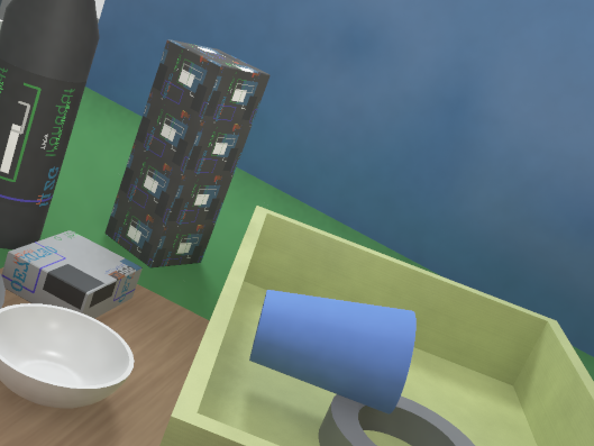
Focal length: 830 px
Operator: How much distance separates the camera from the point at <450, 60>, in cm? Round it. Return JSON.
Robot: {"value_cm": 104}
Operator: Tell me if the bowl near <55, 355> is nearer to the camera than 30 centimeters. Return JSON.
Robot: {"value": false}
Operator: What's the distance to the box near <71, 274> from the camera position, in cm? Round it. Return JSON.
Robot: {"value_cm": 60}
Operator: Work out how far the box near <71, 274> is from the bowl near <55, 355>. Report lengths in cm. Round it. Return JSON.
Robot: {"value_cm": 8}
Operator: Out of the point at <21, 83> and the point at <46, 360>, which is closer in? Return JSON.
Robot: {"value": "point at <46, 360>"}
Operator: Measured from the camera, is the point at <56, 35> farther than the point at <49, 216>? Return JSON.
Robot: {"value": false}
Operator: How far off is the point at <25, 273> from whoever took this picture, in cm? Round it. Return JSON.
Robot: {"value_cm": 60}
